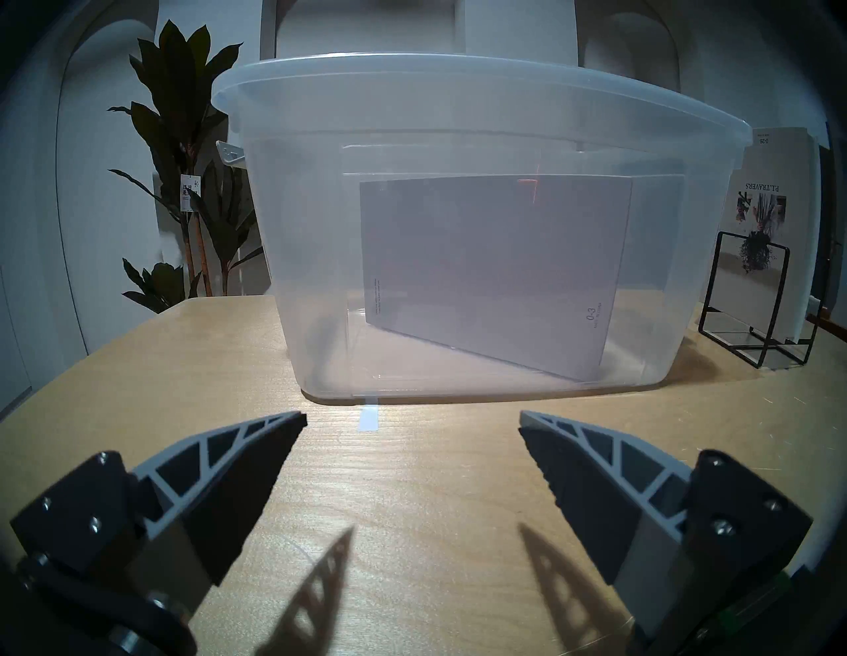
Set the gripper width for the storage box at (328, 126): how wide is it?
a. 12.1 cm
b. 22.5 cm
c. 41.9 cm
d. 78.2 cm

b.

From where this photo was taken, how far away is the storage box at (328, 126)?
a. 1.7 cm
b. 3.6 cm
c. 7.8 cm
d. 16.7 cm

d.

